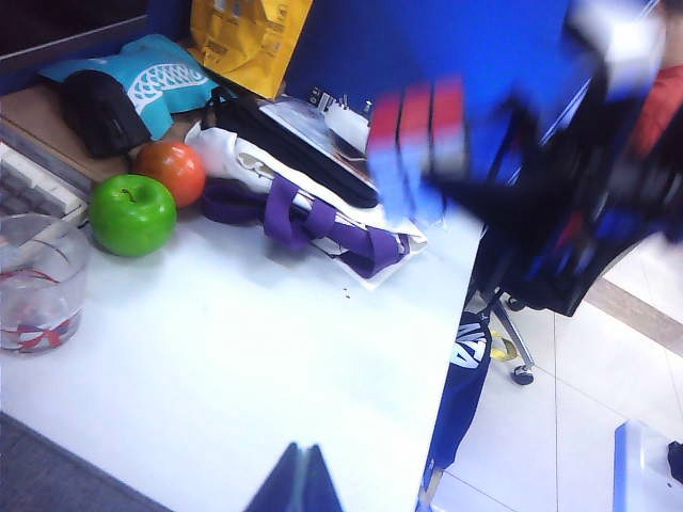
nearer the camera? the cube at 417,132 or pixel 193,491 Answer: the cube at 417,132
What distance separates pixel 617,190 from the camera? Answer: 12 in
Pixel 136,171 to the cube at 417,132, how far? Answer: 15 in
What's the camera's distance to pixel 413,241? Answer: 26 in
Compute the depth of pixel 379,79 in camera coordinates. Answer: 31 in
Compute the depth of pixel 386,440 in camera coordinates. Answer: 19 in
